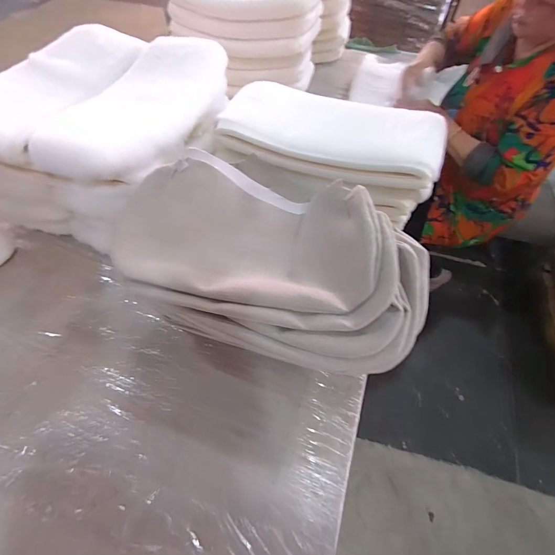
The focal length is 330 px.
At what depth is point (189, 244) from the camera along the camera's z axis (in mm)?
529

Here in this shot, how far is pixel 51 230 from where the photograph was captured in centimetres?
75.5

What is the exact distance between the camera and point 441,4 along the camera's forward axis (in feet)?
6.452

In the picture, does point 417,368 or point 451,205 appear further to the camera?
point 417,368

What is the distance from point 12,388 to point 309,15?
3.807ft

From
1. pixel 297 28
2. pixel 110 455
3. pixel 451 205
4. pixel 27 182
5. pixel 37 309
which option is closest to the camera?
pixel 110 455

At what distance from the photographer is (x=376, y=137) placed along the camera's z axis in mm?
644

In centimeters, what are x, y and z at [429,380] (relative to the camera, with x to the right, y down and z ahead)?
(60.8, 40.9, 133.1)

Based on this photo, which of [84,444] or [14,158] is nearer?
[84,444]

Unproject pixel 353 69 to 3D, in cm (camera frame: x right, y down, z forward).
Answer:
(29.3, -80.4, 128.9)

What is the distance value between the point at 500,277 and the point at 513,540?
1.018m

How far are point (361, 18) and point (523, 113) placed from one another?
5.206 ft

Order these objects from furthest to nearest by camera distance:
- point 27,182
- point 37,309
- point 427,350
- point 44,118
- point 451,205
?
point 427,350 > point 451,205 > point 37,309 > point 27,182 > point 44,118

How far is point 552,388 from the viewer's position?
52.18 inches

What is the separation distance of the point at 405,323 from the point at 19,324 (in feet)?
2.376

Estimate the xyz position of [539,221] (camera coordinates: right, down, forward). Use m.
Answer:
(0.917, -0.196, 1.167)

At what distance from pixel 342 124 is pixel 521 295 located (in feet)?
4.269

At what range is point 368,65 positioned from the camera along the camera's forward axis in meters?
1.117

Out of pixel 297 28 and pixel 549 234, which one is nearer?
pixel 297 28

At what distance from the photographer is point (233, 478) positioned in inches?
20.43

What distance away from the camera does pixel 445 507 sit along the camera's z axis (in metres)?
1.076

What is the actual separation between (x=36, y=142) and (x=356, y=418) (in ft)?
2.444

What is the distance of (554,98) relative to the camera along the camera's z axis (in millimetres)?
791
